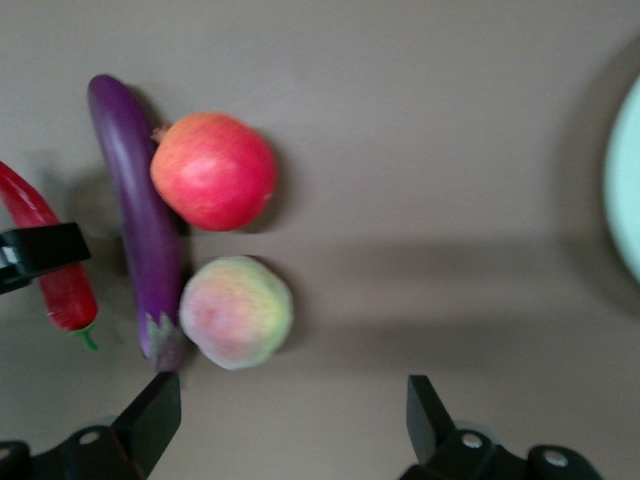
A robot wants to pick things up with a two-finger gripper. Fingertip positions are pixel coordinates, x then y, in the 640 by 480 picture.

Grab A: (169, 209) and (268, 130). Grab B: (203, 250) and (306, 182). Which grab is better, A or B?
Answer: A

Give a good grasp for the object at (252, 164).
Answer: [[218, 239], [222, 104]]

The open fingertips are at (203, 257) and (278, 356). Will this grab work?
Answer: Yes

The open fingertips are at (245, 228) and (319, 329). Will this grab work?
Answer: No

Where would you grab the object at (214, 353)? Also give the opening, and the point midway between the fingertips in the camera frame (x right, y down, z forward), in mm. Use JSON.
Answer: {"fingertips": [[196, 262], [284, 351]], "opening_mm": 90, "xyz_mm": [-59, 47, 278]}

